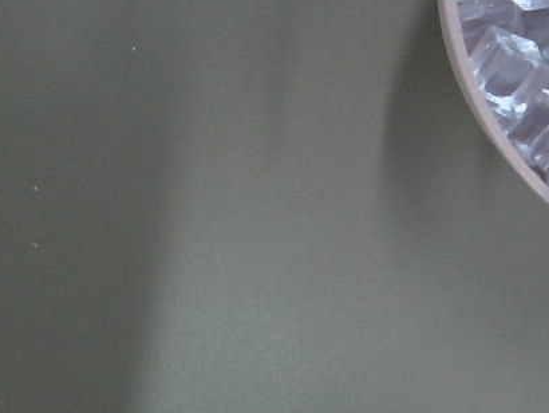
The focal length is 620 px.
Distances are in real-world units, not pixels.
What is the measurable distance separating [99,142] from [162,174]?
0.102 ft

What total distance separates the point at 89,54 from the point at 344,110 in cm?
11.6

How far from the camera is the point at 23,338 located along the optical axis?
29.9cm

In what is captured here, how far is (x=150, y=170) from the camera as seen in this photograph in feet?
0.941

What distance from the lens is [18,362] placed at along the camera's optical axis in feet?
0.988

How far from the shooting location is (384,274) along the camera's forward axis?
29.2cm

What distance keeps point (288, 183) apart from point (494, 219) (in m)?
0.099

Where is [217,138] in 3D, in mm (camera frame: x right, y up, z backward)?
(-26, 31, -284)

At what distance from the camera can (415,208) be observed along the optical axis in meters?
0.287

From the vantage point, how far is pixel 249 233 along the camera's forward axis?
0.290 metres

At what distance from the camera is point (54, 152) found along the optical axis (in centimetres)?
28.7

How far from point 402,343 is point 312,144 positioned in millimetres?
105

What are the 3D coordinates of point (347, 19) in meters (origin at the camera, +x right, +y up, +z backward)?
(0.033, 0.085, -0.275)

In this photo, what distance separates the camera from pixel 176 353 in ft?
0.981

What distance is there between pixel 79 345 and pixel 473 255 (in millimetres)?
188

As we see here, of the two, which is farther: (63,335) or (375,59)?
(63,335)

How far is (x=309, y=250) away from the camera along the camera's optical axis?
291 mm

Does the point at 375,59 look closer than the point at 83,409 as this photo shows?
Yes

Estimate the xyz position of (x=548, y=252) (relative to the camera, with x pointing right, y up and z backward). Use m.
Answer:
(0.132, -0.023, -0.289)

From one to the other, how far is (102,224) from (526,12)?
0.201m
